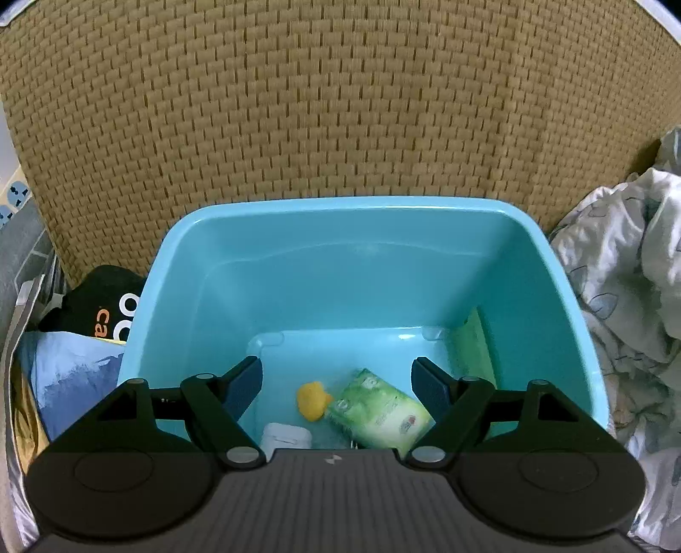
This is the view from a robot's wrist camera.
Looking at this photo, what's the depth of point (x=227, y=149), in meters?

Its depth is about 0.256 meters.

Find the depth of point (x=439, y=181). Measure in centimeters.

Around 28.9 centimeters.

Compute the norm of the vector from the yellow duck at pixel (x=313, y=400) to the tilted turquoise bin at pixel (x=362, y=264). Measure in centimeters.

The distance is about 12.6 centimeters.

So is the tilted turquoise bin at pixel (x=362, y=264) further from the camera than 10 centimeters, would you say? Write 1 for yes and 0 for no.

1

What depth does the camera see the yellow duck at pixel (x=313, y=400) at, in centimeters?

It's 26.6 centimeters away.

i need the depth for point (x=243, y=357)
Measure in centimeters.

Its depth is about 28.6 centimeters.

